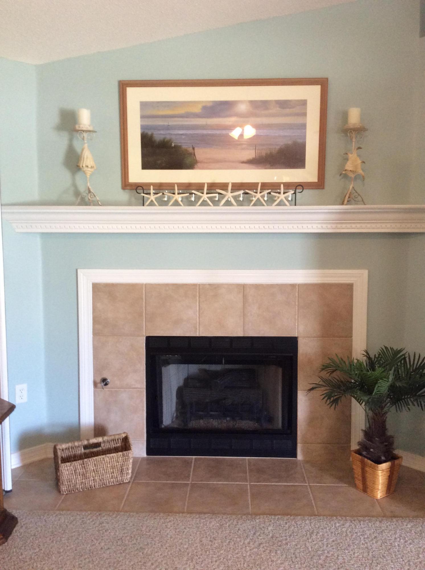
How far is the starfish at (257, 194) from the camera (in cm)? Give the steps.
Opposite edges: (245, 190), (266, 205)
Real span: about 15.5 cm
Span in pixels = sqrt((266 - 245)^2 + (205 - 190)^2) = 26 px
Focal length: about 520 px
Distance = focal length * real span / span in pixels = 520 * 15.5 / 26 = 310.0 cm
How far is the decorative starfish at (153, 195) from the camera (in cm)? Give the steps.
Opposite edges: (144, 205), (161, 192)
Real span: about 13.3 cm
Span in pixels = sqrt((161 - 144)^2 + (205 - 192)^2) = 21 px
Distance = focal length * real span / span in pixels = 520 * 13.3 / 21 = 329.3 cm
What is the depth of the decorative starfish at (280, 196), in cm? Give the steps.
Opposite edges: (270, 192), (293, 192)
Real span: about 13.8 cm
Span in pixels = 293 - 270 = 23 px
Distance = focal length * real span / span in pixels = 520 * 13.8 / 23 = 312.0 cm
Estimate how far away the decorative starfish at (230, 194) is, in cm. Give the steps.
Opposite edges: (216, 190), (242, 190)
Real span: about 15.5 cm
Span in pixels = 242 - 216 = 26 px
Distance = focal length * real span / span in pixels = 520 * 15.5 / 26 = 310.0 cm
